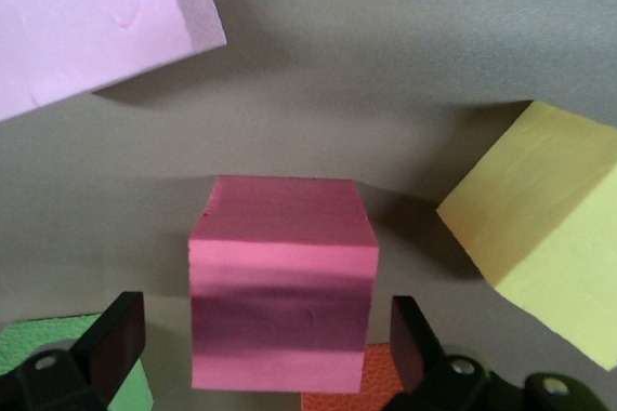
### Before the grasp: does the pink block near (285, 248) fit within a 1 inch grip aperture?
no

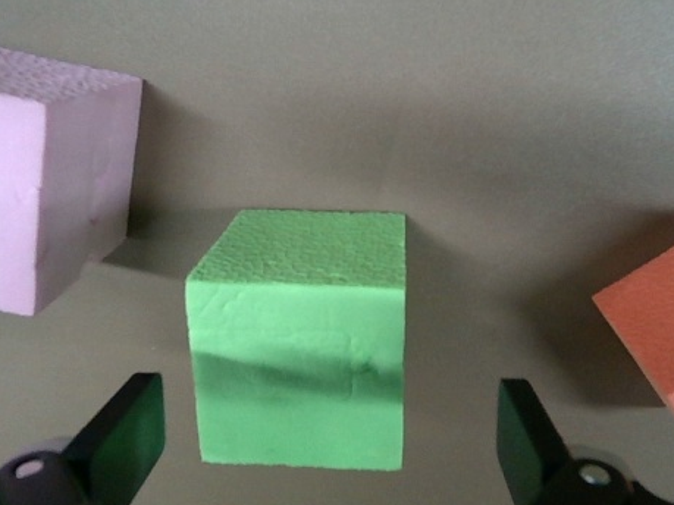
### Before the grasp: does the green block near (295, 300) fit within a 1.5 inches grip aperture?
no

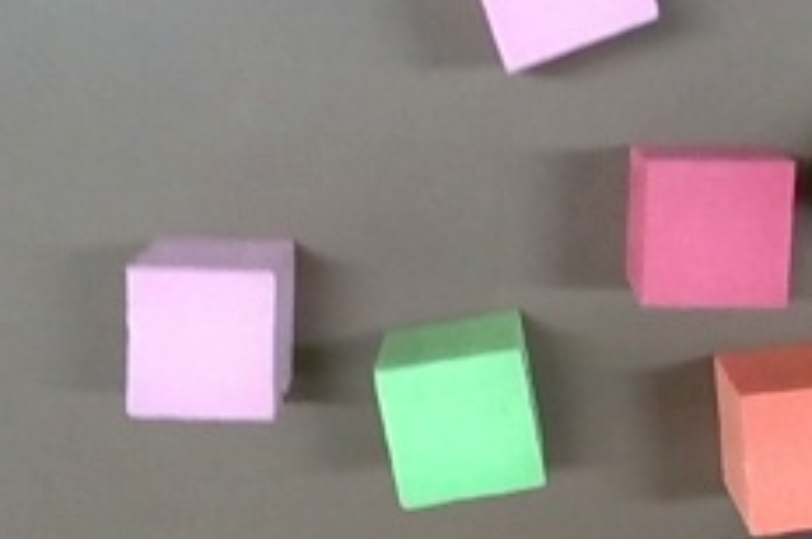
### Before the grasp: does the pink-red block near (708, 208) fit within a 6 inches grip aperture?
yes

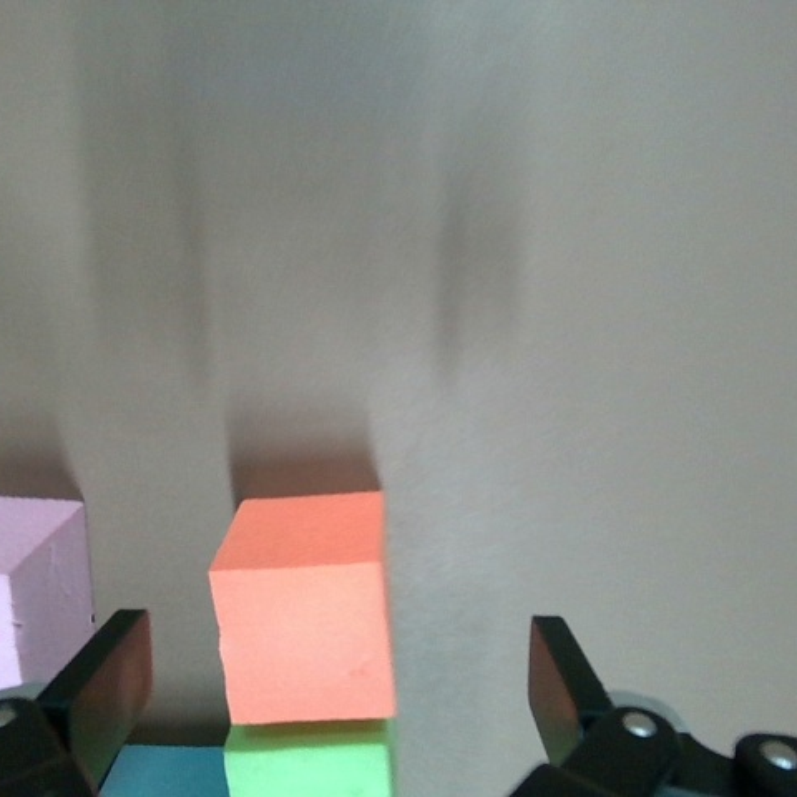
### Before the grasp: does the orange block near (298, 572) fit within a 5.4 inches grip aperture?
yes

